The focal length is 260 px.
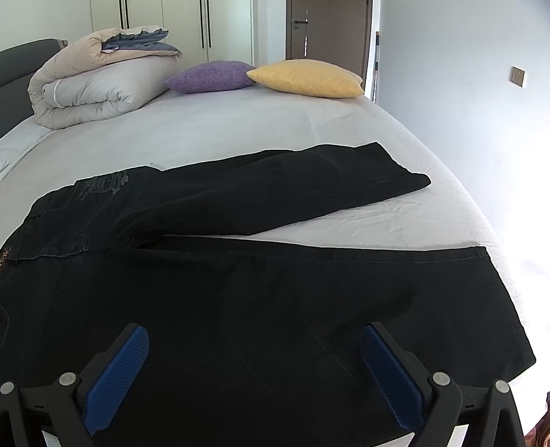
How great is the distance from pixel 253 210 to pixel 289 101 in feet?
2.217

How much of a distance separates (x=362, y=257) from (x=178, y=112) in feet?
2.626

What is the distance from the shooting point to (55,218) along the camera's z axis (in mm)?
328

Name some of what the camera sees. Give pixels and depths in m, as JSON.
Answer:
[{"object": "rolled duvet", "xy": [94, 80], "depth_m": 0.802}, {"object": "bed", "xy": [236, 125], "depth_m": 0.665}, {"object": "purple cushion", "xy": [207, 76], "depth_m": 0.978}, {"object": "yellow cushion", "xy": [307, 78], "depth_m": 0.889}]

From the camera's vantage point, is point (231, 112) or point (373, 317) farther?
point (231, 112)

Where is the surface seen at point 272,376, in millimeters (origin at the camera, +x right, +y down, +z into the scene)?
(0, 125, 186)

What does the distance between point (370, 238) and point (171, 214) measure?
0.258 metres

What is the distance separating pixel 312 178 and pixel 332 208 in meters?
0.065

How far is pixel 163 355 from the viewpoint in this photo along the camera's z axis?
0.651 ft

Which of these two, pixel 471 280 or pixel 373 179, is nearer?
pixel 471 280

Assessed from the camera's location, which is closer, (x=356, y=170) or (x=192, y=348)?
(x=192, y=348)

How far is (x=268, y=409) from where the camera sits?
0.165 m

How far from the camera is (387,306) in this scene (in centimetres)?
24.6

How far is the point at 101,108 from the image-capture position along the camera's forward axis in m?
0.880

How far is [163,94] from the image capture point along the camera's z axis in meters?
1.099

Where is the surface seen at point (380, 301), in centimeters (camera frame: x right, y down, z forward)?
(11.4, 8.0, 25.0)

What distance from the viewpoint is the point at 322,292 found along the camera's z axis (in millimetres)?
258

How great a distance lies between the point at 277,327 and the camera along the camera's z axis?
0.227 m
